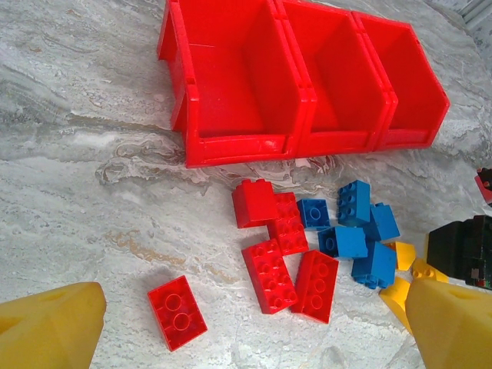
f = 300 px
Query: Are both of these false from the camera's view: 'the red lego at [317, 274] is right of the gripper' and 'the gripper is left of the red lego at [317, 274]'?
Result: no
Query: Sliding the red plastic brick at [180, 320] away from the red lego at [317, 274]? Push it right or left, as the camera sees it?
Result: left
